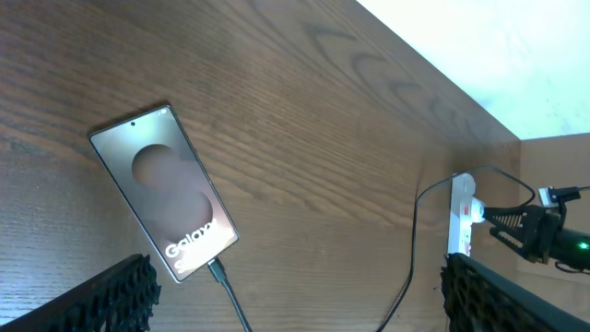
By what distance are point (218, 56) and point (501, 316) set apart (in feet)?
1.140

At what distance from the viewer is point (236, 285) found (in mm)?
342

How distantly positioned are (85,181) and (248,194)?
16.2 cm

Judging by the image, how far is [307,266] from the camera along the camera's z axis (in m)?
0.407

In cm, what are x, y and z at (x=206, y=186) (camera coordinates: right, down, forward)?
(-9.6, 2.1, 31.6)

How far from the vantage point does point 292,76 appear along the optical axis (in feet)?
1.333

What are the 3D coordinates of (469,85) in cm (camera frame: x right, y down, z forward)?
(40.7, -19.2, 70.3)

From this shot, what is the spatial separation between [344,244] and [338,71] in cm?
26.4

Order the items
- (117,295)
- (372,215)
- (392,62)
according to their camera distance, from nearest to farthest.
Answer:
(117,295) < (372,215) < (392,62)

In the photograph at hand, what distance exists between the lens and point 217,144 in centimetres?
33.6

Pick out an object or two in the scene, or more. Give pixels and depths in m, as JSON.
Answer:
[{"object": "phone", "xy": [165, 200], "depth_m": 0.292}]

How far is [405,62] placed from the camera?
0.576 metres

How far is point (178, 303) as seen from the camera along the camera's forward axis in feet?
0.993

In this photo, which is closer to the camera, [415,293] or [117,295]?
[117,295]

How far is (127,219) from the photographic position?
0.279m

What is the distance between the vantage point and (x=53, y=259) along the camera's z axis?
244mm

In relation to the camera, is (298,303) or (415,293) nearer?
(298,303)

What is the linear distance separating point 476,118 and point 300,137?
0.582m
